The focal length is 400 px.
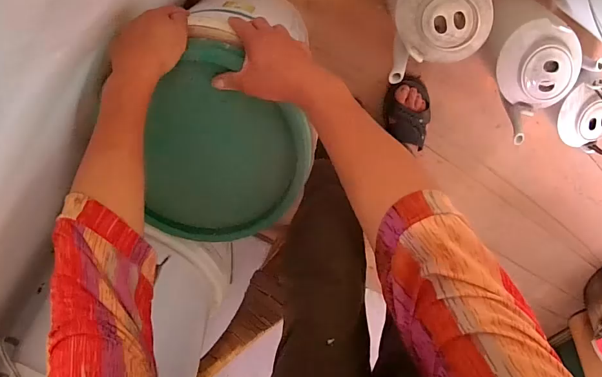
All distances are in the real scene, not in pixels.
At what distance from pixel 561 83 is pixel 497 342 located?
0.548 meters

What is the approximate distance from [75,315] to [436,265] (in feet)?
0.842

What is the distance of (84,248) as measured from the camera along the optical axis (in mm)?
274

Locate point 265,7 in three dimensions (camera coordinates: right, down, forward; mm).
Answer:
(-59, -289, 593)

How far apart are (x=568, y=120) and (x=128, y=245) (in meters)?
0.762

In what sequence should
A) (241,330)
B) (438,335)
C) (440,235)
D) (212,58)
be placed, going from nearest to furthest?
(438,335) < (440,235) < (212,58) < (241,330)

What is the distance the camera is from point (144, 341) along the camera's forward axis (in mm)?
268

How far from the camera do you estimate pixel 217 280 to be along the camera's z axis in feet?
2.214

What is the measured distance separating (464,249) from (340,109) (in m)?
0.164

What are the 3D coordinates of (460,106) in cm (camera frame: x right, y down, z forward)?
(35.8, -17.5, 82.4)

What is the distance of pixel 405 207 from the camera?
0.925 ft

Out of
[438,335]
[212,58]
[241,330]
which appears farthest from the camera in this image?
[241,330]

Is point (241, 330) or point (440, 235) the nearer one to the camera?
point (440, 235)

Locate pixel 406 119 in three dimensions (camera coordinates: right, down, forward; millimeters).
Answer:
(224, -144, 817)

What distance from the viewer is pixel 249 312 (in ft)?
2.912

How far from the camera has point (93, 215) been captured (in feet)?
0.945

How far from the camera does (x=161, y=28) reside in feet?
1.250

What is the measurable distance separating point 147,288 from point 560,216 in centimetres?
118.7

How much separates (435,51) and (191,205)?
1.456 feet

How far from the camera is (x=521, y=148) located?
894mm

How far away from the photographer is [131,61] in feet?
1.153

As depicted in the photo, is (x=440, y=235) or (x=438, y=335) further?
(x=440, y=235)
